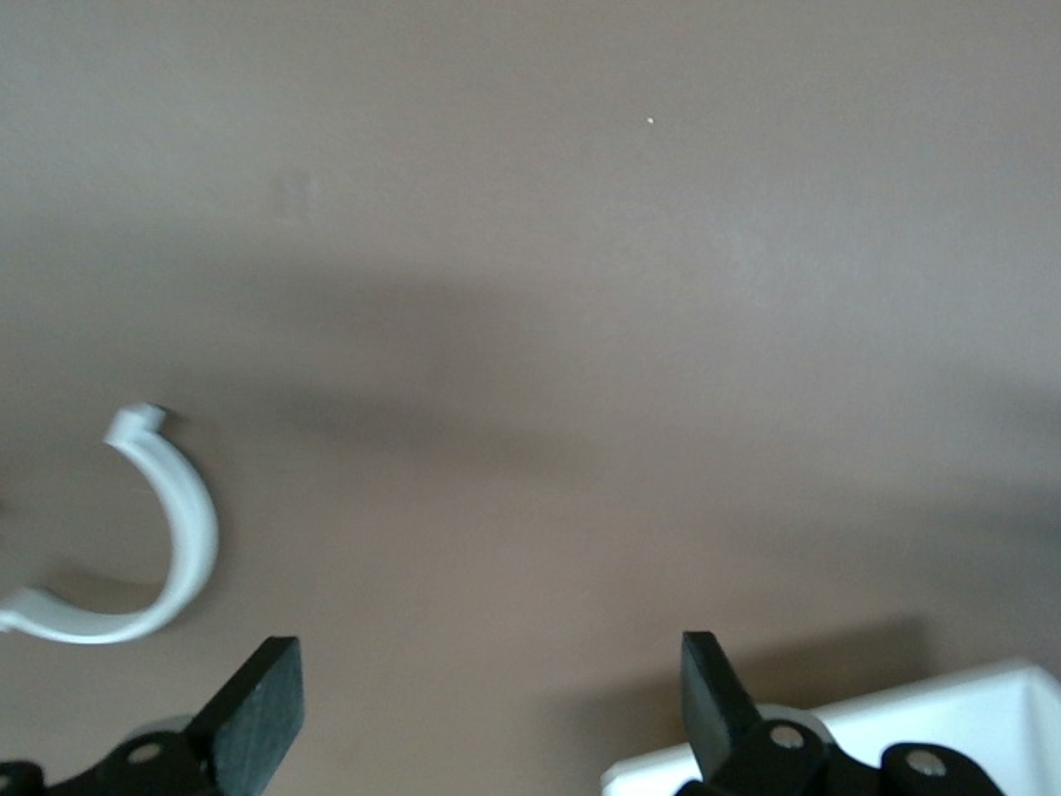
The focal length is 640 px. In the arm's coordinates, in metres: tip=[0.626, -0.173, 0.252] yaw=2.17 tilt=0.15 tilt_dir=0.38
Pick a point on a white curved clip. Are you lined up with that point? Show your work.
White curved clip: pixel (30, 612)
Going straight down, the gripper lands at: (532, 409)
Gap right in the picture ≈ -0.344 m
Gap up in the picture ≈ -0.135 m
Picture right, in the arm's axes = (cos(yaw), sin(yaw)) = (cos(2.17), sin(2.17)) = (-0.564, 0.826)
Picture up, in the arm's axes = (-sin(yaw), cos(yaw)) = (-0.826, -0.564)
Move = gap right × picture right + gap up × picture up = -0.344 × (-0.564, 0.826) + (-0.135) × (-0.826, -0.564) = (0.306, -0.208) m
New position = tip + move = (0.626, -0.173) + (0.306, -0.208) = (0.932, -0.381) m
Length of the move = √(0.306² + (-0.208)²) = 0.370 m
Lined up (within 0.02 m)? 0.370 ≥ 0.02, so no
